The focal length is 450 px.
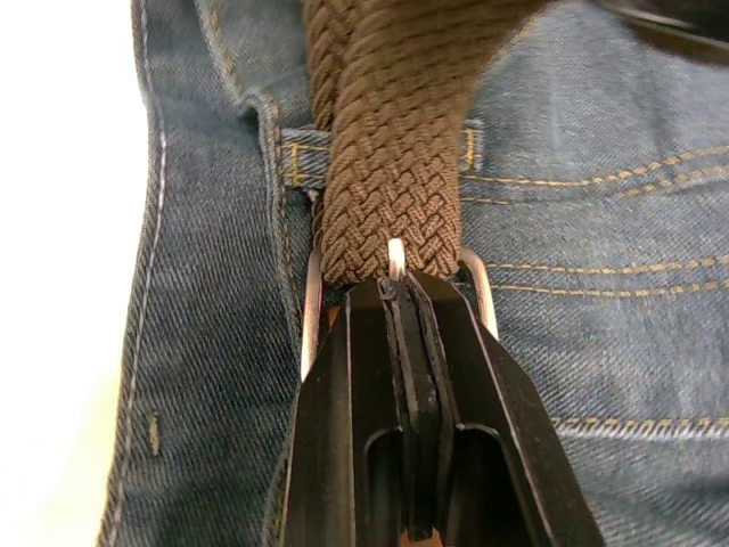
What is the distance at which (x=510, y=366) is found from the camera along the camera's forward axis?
0.214 feet

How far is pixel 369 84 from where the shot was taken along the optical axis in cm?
9.6

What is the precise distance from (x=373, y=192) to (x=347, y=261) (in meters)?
0.016

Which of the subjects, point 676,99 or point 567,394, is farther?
point 676,99

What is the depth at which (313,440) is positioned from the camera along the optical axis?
2.24 inches

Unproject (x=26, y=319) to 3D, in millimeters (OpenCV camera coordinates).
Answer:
(-74, 11, 97)

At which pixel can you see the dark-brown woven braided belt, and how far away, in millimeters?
(392, 171), 96 millimeters

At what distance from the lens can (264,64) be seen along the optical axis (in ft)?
0.395

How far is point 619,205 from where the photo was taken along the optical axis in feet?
0.387

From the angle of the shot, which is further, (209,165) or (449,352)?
(209,165)

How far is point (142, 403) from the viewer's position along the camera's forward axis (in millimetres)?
93

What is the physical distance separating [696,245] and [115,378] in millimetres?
145

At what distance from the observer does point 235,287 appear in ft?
0.338

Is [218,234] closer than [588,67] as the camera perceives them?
Yes

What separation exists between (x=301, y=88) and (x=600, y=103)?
8.7 cm

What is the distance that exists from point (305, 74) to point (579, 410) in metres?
0.105

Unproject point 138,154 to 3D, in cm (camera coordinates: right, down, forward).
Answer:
(-5.6, -2.8, 11.0)

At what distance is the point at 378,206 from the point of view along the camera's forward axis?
95mm
